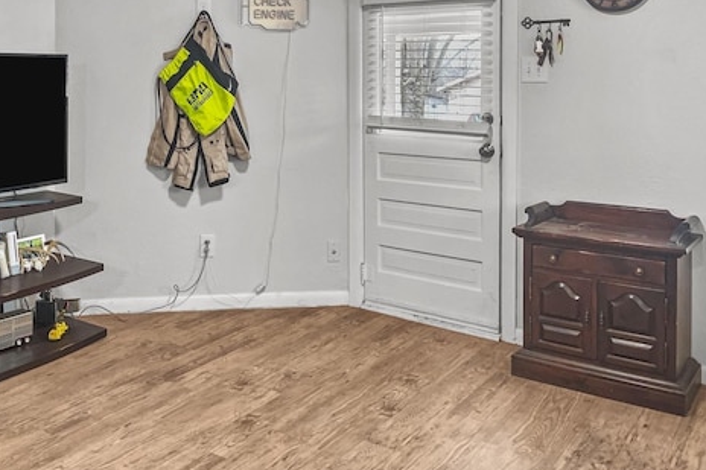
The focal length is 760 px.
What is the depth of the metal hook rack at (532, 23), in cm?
373.8
